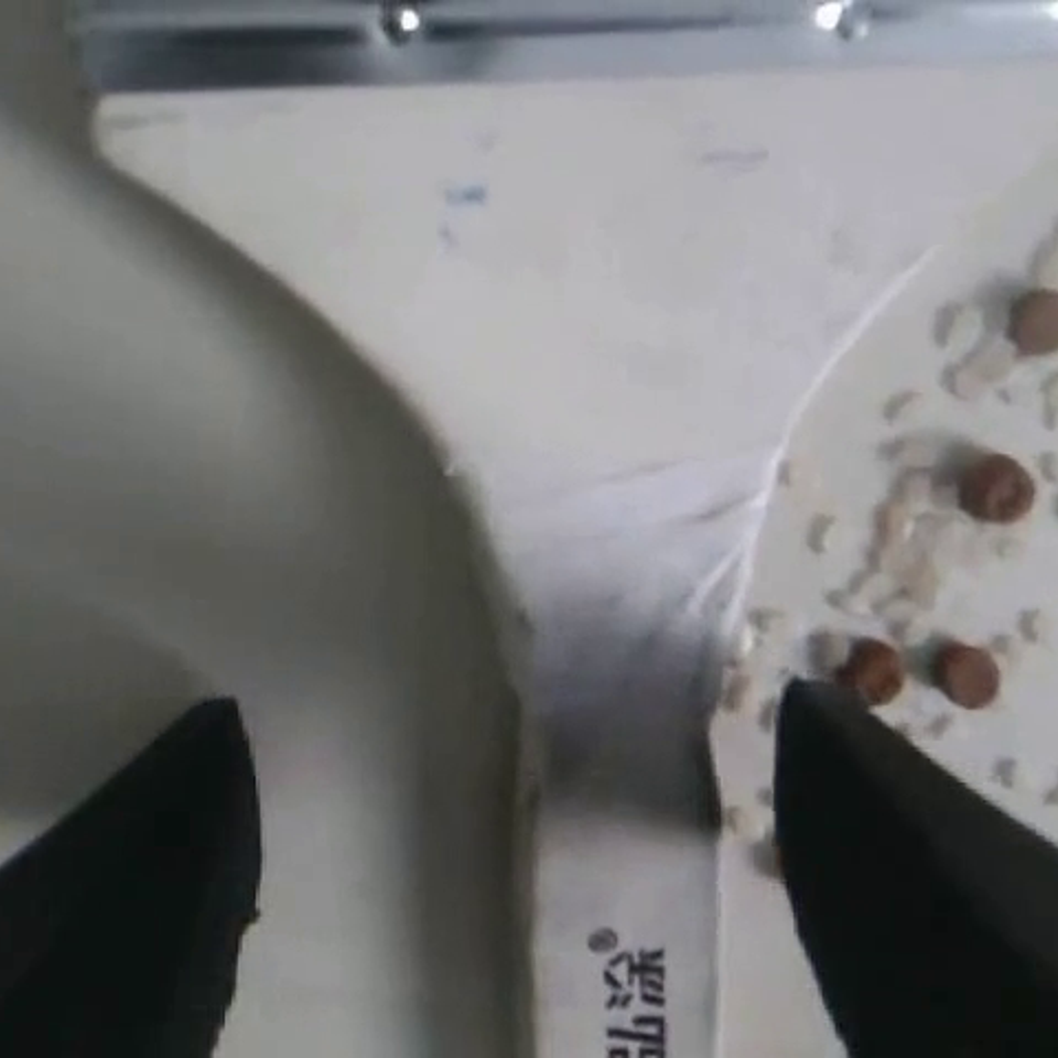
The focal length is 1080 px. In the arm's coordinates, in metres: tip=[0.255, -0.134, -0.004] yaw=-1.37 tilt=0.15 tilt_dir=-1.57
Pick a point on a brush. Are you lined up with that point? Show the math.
Brush: pixel (552, 397)
Spot straight below the gripper: (517, 768)
Gap right in the image ≈ 0.003 m
Gap up in the image ≈ 0.042 m
Image right, in the arm's axes = (cos(yaw), sin(yaw)) = (cos(-1.37), sin(-1.37)) = (0.199, -0.980)
Image up, in the arm's axes = (-sin(yaw), cos(yaw)) = (0.980, 0.199)
Move = gap right * image right + gap up * image up = 0.003 * (0.199, -0.980) + 0.042 * (0.980, 0.199) = (0.042, 0.005) m
Target = tip + move = (0.255, -0.134) + (0.042, 0.005) = (0.297, -0.129) m
Distance to move = sqrt(0.042^2 + 0.005^2) = 0.042 m
Lined up (within 0.02 m)? 0.042 >= 0.02, so no
